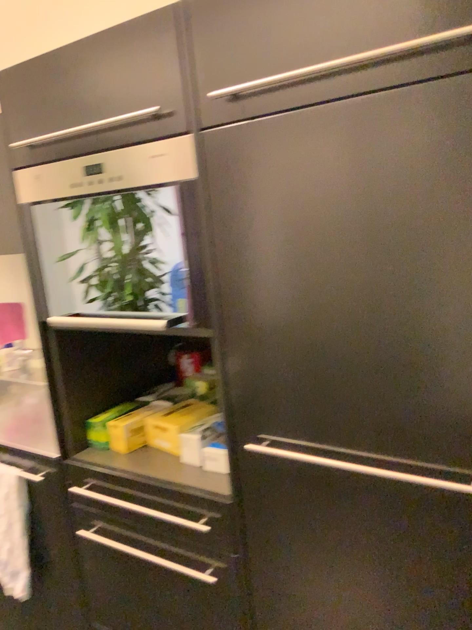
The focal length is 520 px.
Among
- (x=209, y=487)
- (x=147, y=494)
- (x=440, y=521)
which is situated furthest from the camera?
(x=147, y=494)

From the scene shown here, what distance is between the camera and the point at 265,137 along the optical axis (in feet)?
2.96

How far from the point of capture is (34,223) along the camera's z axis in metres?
1.34

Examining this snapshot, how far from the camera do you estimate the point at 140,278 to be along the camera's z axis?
1.15m

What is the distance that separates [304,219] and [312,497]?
53 centimetres

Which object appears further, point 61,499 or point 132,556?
point 61,499

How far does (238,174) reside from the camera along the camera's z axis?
948 mm

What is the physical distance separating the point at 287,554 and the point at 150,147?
2.87 feet

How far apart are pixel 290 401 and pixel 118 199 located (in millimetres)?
584

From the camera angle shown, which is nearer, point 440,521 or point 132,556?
point 440,521

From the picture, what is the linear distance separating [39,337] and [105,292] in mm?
1185

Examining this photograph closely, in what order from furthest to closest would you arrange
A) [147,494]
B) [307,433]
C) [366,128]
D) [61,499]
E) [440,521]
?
1. [61,499]
2. [147,494]
3. [307,433]
4. [440,521]
5. [366,128]

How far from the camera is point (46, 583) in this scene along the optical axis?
1.65 meters

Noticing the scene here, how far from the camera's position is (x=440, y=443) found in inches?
33.5

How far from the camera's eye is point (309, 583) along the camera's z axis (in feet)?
3.51

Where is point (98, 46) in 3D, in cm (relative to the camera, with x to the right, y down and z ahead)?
(-28, -53, 107)

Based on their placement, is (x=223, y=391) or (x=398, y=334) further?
(x=223, y=391)

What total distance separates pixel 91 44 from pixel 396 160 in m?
0.69

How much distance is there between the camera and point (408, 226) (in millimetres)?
803

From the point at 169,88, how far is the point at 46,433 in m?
1.15

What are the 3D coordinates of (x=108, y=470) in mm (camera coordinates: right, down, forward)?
(-334, 426, 1375)

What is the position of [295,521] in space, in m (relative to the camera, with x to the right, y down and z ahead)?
(0.12, 0.43, 1.06)

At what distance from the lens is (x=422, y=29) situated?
746 millimetres
